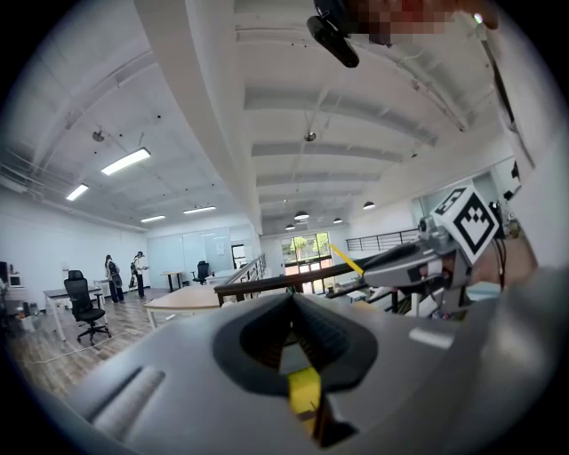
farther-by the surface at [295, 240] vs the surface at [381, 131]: 394 centimeters
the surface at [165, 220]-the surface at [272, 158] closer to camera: the surface at [272, 158]
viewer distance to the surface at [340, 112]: 202 centimeters
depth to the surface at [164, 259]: 435 centimeters
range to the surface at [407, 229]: 454 centimeters
